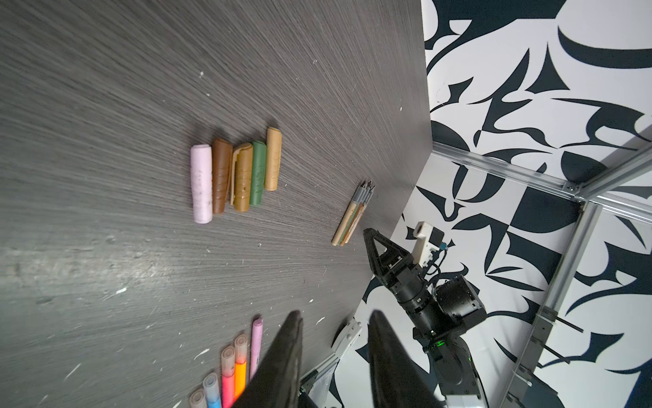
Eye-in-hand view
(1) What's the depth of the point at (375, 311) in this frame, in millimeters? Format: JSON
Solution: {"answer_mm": 92}
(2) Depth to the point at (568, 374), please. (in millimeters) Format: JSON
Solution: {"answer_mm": 580}
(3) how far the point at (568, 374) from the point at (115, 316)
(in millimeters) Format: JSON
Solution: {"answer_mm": 930}
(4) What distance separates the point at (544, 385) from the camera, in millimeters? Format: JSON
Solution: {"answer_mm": 587}
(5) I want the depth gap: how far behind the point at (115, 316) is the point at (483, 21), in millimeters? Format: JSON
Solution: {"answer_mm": 213}
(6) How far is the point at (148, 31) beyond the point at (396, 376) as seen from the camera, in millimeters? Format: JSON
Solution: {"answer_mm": 66}
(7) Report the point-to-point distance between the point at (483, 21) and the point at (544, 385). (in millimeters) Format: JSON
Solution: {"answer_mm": 815}
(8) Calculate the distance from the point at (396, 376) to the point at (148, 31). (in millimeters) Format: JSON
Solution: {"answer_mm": 191}
